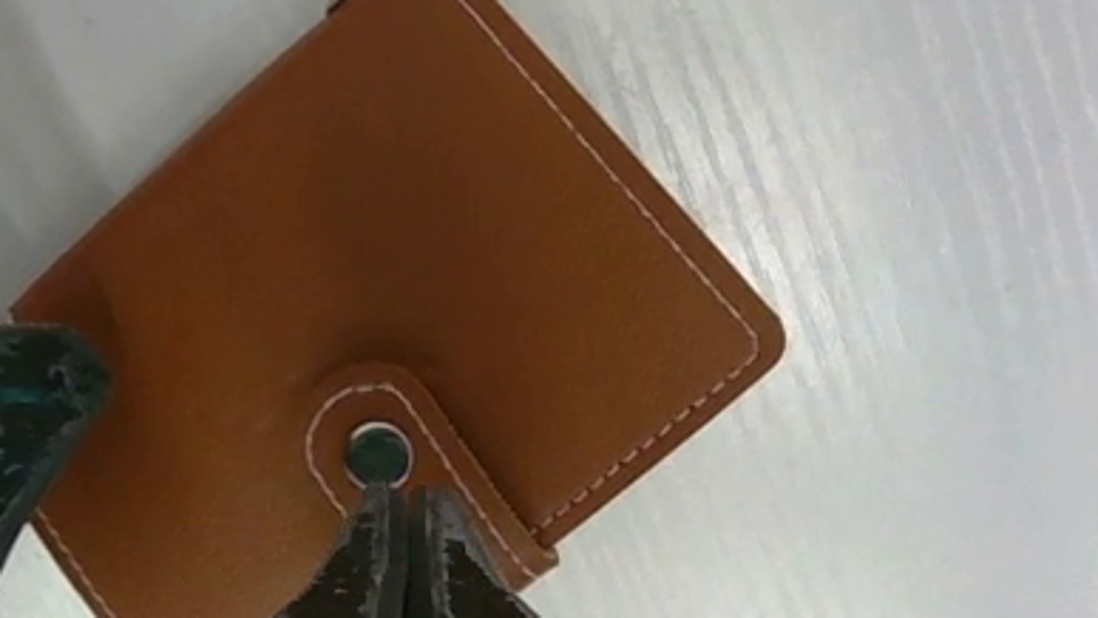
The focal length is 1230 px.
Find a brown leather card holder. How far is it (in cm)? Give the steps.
Pixel: (404, 253)
Endpoints: (92, 601), (610, 134)
Size in the image = sqrt((610 - 92)^2 + (601 - 134)^2) = 697 px
Real size: about 10.4 cm
Depth = focal length * real size / size in the image = 1230 * 10.4 / 697 = 18.4 cm
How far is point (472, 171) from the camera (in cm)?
17.1
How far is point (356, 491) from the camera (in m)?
0.174
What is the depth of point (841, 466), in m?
0.197
